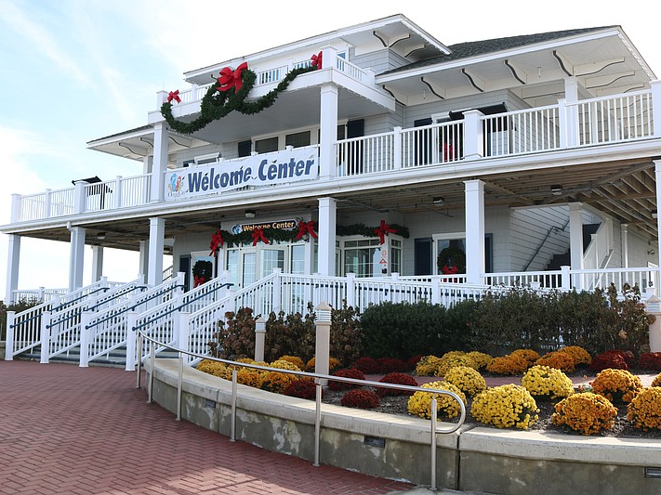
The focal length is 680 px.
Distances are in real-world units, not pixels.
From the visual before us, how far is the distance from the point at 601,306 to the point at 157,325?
973 centimetres

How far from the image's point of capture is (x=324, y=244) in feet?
59.6

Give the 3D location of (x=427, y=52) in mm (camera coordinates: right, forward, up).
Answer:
(3196, 22397, 6453)

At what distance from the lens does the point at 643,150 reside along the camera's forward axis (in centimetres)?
1391

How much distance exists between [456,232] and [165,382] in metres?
12.1

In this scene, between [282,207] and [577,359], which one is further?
[282,207]

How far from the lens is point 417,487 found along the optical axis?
6.14m

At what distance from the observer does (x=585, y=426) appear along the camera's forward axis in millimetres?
6306

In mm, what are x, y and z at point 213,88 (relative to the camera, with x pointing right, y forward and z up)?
(-3588, 20743, 4870)

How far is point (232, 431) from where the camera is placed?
7904 mm

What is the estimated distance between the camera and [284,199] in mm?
19310

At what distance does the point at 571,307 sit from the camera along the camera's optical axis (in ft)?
38.0

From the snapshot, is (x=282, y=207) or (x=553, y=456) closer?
(x=553, y=456)

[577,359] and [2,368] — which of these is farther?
[2,368]

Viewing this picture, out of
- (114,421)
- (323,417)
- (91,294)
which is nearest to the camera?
(323,417)

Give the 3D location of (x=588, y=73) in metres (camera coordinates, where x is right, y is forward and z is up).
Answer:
(6.80, 17.83, 4.57)

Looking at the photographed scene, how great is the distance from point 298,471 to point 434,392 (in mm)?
1597

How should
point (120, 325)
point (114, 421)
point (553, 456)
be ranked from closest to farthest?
point (553, 456) < point (114, 421) < point (120, 325)

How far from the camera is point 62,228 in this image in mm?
26760

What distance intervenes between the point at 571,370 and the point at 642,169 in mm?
6813

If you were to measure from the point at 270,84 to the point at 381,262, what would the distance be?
6166 millimetres

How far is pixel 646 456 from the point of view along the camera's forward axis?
5548mm

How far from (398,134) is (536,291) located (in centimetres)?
616
